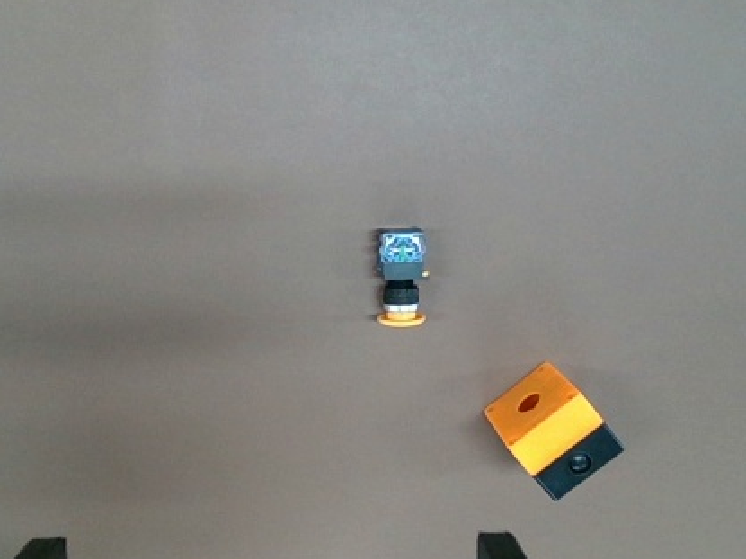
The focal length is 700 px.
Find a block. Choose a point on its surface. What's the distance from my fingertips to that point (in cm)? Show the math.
Where the fingertips would meet: at (273, 547), depth ≈ 16.4 cm
Block: at (549, 425), depth ≈ 53.6 cm
Forward = object depth − fingertip depth = 53.6 − 16.4 = 37.2 cm
Right of the fingertips ≈ 18.9 cm
Down from the fingertips ≈ 4.2 cm
Total distance = √(forward² + right² + down²) = √(37.2² + 18.9² + 4.2²) = 41.9 cm
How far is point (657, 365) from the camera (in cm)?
60.7
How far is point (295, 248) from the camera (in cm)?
56.9
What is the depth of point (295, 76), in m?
0.53
